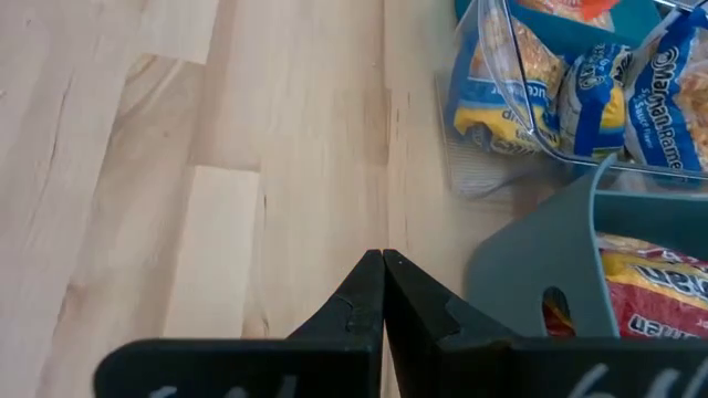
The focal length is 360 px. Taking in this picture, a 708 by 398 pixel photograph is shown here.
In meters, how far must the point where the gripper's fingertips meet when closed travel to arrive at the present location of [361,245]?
0.139

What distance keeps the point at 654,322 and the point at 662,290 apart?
0.57 inches

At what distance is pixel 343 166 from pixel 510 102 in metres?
0.118

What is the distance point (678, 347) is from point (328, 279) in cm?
20.6

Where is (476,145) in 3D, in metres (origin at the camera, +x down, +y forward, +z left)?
(-0.048, 0.310, -0.108)

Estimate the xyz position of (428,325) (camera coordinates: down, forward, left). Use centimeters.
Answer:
(2.2, 6.4, -1.4)

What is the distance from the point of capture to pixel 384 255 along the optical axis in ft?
0.329

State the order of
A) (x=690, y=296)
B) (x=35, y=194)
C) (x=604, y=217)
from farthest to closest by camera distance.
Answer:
(x=604, y=217)
(x=35, y=194)
(x=690, y=296)

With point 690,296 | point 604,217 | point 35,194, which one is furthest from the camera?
point 604,217

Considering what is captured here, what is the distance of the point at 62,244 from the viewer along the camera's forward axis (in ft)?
0.634

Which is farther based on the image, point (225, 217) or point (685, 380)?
point (225, 217)

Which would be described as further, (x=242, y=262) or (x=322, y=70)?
(x=322, y=70)

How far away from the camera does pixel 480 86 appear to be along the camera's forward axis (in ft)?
0.891

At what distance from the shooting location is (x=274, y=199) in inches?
9.44

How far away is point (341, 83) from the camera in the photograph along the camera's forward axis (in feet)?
0.948

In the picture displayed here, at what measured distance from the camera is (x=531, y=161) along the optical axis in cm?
32.4

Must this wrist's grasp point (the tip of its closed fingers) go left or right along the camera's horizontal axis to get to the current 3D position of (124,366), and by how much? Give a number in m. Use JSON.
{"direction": "left", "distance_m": 0.034}

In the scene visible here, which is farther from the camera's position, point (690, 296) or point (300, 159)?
point (300, 159)

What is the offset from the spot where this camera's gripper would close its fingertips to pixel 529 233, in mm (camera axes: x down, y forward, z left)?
(0, 90, -88)

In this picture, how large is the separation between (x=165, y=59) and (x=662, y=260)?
1.055 ft

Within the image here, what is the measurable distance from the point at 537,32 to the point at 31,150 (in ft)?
1.197

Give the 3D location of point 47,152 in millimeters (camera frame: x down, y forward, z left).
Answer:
(-29, 206, 177)

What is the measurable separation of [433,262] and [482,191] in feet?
0.263

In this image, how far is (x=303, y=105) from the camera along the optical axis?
0.271 meters

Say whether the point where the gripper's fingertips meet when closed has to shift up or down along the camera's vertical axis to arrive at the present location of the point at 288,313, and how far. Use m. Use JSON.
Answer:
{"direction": "down", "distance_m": 0.050}

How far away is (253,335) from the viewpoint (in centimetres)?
20.8

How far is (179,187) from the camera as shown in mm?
223
